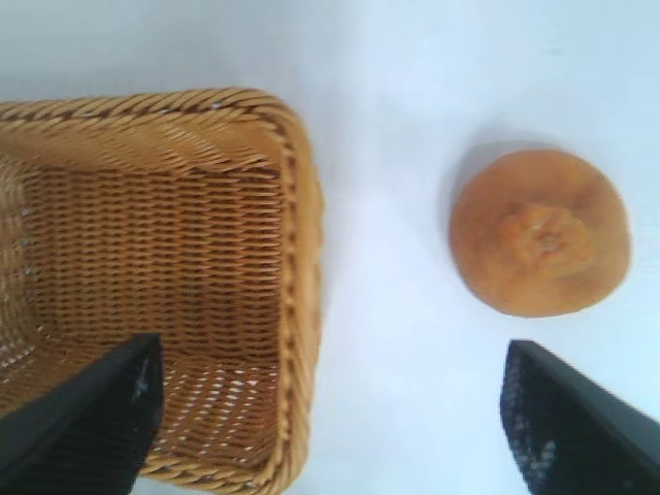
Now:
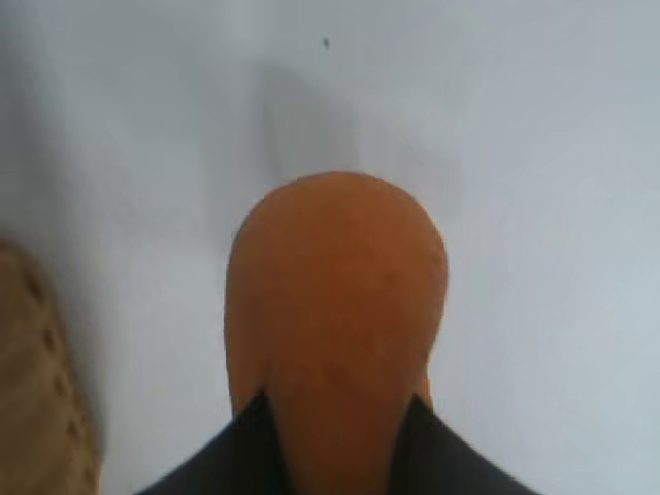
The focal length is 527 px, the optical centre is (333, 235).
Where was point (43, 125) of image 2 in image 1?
[343, 94]
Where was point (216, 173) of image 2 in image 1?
[452, 133]
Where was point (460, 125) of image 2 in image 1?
[635, 110]
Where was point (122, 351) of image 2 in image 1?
[361, 252]
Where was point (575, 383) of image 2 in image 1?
out of view
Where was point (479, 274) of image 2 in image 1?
[637, 218]
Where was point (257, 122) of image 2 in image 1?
[488, 99]
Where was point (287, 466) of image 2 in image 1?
on the gripper
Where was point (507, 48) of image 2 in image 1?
out of view
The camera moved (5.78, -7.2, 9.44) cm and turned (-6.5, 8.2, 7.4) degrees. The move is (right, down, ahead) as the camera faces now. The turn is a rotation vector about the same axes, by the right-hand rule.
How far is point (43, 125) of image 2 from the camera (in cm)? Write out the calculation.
Same point in image 1: (343, 94)
Lens distortion: small
Without the rotation = (343, 94) rotated by (6.5, -8.2, -7.4) degrees = (243, 31)
Parallax in x = 243 - 43 = 200 px
Pixels from centre = 243 - 333 = -90 px
Depth = (focal length × move right - pixels from centre × move ahead) / parallax = (527 × 5.78 - (-90) × 9.44) / 200 = (3046.06 - (-849.6)) / 200 = 3895.66 / 200 = 19.5 cm
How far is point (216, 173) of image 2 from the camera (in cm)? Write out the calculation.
Same point in image 1: (452, 133)
Lens distortion: small
Without the rotation = (452, 133) rotated by (6.5, -8.2, -7.4) degrees = (359, 62)
Parallax in x = 359 - 216 = 143 px
Pixels from centre = 359 - 333 = 26 px
Depth = (focal length × move right - pixels from centre × move ahead) / parallax = (527 × 5.78 - 26 × 9.44) / 143 = (3046.06 - 245.44) / 143 = 2800.62 / 143 = 19.6 cm
